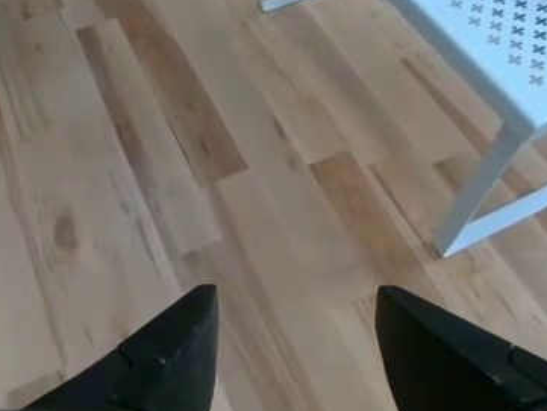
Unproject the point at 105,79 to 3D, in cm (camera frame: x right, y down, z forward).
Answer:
(-15.9, -11.8, 45.8)

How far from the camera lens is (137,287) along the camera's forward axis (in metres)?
0.354

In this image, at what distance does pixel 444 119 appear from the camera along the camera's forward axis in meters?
0.435

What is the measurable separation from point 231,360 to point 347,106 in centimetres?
24.2

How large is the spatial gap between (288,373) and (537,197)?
240 millimetres

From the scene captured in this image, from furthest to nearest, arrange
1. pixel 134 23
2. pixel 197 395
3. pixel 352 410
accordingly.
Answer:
1. pixel 134 23
2. pixel 352 410
3. pixel 197 395

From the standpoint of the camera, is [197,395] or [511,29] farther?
[511,29]

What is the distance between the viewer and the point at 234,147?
0.417 metres

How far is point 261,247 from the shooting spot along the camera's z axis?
14.59 inches

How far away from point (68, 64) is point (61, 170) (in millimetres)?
125

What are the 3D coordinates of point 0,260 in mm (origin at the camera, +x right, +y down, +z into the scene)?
(-208, 42, 363)

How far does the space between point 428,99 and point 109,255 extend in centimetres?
30.5

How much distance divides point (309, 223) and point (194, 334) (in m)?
0.305

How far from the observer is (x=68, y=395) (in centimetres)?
5.9

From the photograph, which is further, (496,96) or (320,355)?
(320,355)

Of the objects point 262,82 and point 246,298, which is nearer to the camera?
point 246,298

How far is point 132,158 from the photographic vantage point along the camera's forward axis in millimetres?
411

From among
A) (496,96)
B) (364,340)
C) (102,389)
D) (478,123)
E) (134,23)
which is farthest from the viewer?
(134,23)

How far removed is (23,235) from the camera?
0.373m

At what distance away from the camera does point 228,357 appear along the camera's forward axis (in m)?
0.330

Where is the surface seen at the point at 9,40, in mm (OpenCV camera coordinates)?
(-266, -166, 485)

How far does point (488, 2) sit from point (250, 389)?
0.890 ft

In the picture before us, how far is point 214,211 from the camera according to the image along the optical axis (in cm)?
38.6
